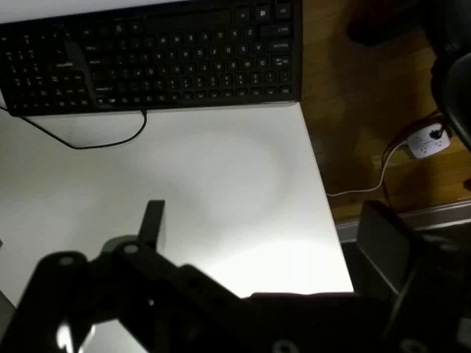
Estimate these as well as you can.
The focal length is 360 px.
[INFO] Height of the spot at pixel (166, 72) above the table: 21 mm
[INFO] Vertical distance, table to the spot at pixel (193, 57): 18 mm
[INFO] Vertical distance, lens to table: 495 mm
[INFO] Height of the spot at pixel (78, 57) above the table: 16 mm
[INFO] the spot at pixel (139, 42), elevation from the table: 19 mm
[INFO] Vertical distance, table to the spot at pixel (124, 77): 20 mm
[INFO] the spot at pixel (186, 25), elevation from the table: 18 mm
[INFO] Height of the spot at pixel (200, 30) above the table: 18 mm
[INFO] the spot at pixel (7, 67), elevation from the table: 16 mm
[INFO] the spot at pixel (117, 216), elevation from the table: 0 mm
